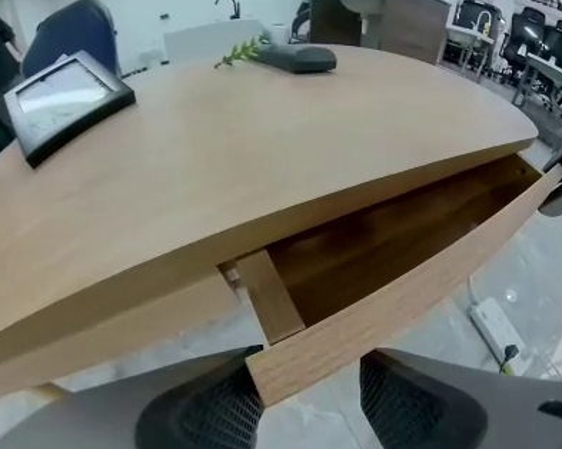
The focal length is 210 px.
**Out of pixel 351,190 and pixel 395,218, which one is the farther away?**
Pixel 395,218

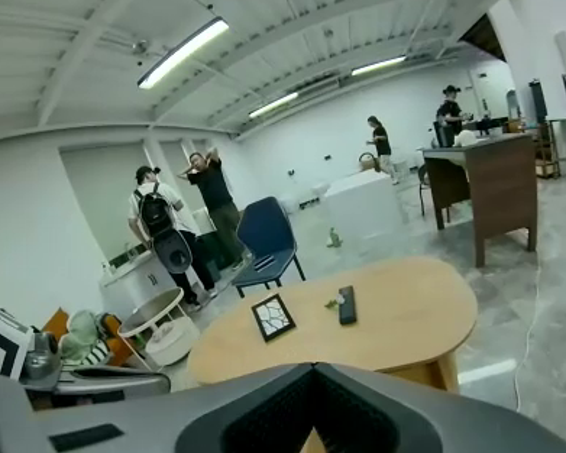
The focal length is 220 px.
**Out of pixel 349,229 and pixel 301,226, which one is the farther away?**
Pixel 301,226

